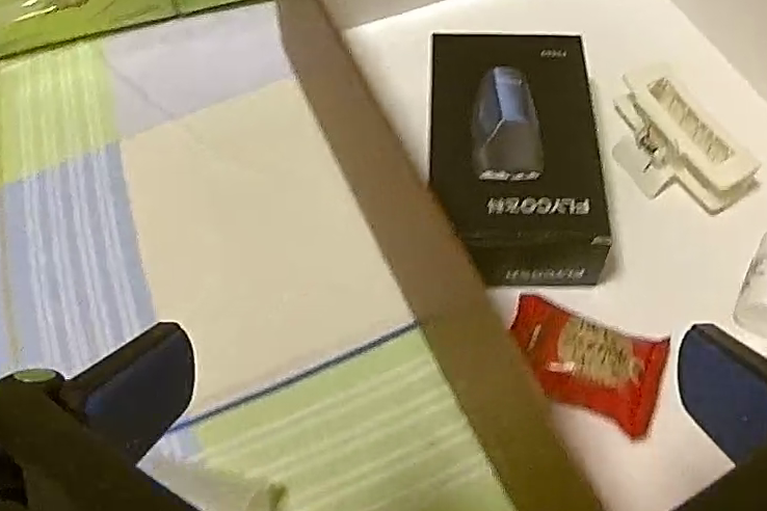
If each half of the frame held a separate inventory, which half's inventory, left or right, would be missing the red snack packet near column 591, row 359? left
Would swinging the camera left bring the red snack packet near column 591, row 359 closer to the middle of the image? no
